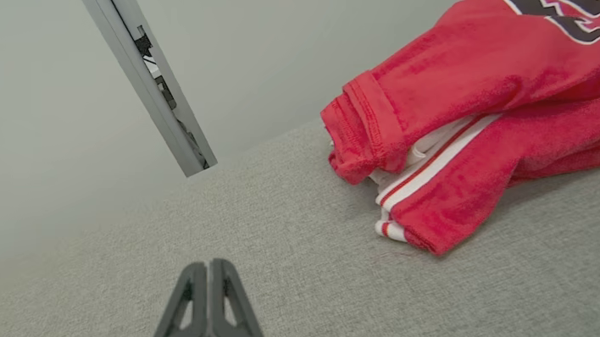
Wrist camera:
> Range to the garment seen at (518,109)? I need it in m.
The garment seen at (518,109) sits about 0.257 m away.
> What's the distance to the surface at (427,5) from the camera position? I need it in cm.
68.4 cm, roughly.
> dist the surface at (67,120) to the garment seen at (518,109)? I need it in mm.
Looks like 626 mm.
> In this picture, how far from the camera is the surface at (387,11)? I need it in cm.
67.7 cm.
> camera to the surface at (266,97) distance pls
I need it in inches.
It's about 27.6 in away.
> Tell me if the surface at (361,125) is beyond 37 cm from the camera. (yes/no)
no
